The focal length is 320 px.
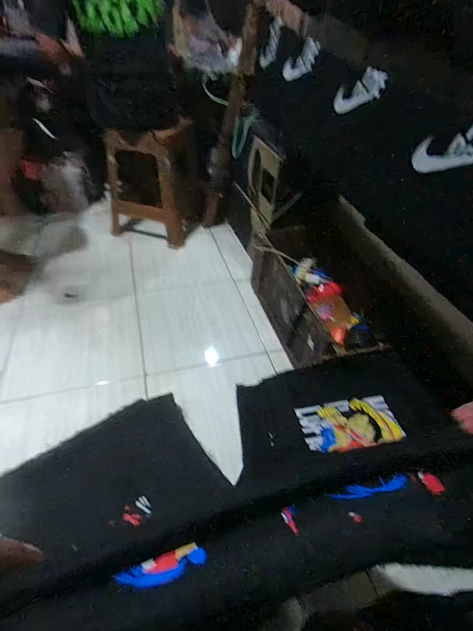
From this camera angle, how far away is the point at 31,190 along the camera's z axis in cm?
153.4

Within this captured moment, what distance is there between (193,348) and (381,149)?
29.95 inches

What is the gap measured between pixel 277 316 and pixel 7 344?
0.910 m

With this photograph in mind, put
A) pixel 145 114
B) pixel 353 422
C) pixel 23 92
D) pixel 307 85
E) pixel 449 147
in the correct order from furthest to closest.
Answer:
pixel 23 92, pixel 145 114, pixel 307 85, pixel 353 422, pixel 449 147

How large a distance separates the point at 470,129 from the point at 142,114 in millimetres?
1131

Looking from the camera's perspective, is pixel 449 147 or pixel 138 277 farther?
pixel 138 277

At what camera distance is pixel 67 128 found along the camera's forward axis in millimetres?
1696

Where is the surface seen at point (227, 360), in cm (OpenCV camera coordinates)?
(-3.0, 14.5, 102.7)

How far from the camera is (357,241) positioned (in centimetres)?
103.4

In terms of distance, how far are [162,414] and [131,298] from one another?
0.583 m

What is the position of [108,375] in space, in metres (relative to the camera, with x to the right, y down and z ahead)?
(-0.392, 0.183, 0.977)

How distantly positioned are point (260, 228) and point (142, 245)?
0.578 m

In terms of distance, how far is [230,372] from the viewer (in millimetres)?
1006

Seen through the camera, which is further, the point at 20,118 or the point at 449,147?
the point at 20,118

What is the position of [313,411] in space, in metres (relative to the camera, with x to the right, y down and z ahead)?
(0.191, 0.239, 0.797)

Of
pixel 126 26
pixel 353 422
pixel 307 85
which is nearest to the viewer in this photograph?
pixel 353 422

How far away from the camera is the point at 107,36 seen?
1046mm

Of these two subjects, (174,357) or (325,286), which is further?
(325,286)

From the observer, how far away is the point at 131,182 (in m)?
1.437

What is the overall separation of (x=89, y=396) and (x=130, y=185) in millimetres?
975

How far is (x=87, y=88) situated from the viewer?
3.795 ft

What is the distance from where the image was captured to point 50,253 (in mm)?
1429

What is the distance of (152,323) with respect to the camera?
44.98 inches
